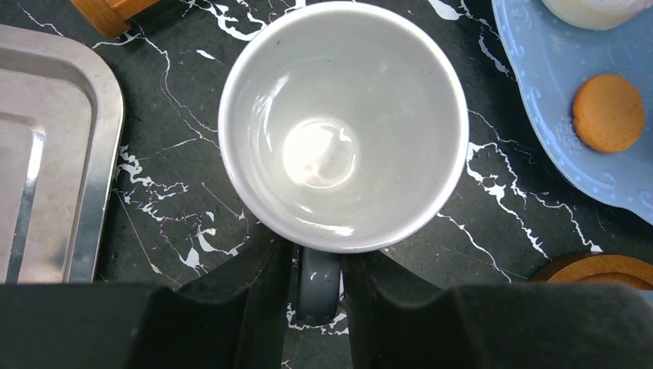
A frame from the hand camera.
fingertips to the mug near column 343, row 123 (inches):
2.0
